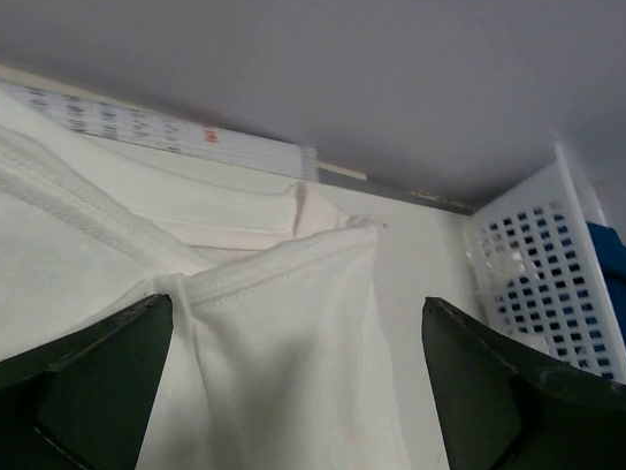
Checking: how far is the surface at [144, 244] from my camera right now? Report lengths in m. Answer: Roughly 0.161 m
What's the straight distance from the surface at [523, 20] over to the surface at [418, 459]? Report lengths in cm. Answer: Roughly 23.5 cm
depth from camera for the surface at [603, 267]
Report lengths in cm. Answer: Roughly 39.4 cm
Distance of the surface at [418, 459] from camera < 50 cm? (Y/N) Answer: Y
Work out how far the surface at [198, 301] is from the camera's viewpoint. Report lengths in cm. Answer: Roughly 16.5 cm
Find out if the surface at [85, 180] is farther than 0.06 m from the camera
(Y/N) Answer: Y
